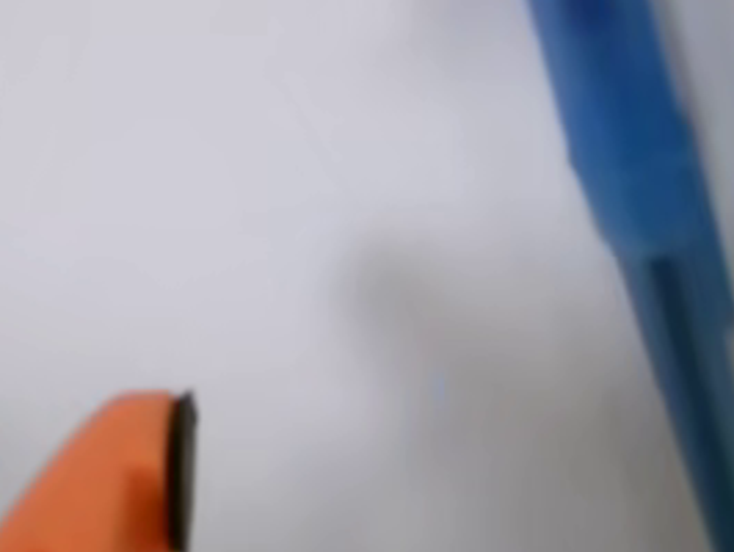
Question: Which of these two is further from the camera: pixel column 28, row 28, pixel column 583, row 304?
Answer: pixel column 583, row 304

Question: I need the actual distance from pixel column 28, row 28 to pixel column 224, row 31, not the on-screen one.
Answer: approx. 0.7 inches

Question: Who's closer to the camera, pixel column 252, row 382 or pixel column 611, row 9?
Answer: pixel column 611, row 9

Question: Work out how far pixel column 224, row 31 is from the camera's viewpoint.
Answer: approx. 3.1 inches

Question: From where this photo was taken, how far away is pixel column 547, row 103?
Answer: approx. 3.4 inches

Question: How far is pixel column 594, row 166 from where the picture was taken?
Answer: approx. 3.4 inches

Question: Please compute the straight-line distance between pixel column 583, row 304 and pixel column 252, row 382.
Answer: approx. 1.5 inches

